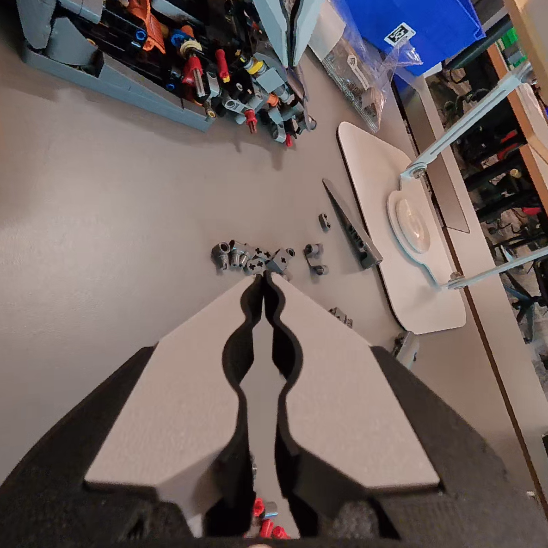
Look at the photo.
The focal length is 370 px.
**Find the distance between the point at x=60, y=476 and the camera. Use millimetres. Return JSON.**
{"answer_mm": 60}

**How far from the camera would you say the point at x=509, y=188 is? Use millimetres. Return JSON.**
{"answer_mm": 3728}

**Please compute the straight-line distance between the point at x=60, y=476 and the point at x=380, y=99. Use millimetres. Return JSON.**
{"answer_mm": 477}

**Looking at this photo, is the point at x=506, y=460 or the point at x=481, y=193 farther from where the picture was taken? Return JSON.**
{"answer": "point at x=481, y=193"}

**Tell me the distance from the camera to the point at x=160, y=321. Use millimetres. Return JSON.**
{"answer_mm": 177}

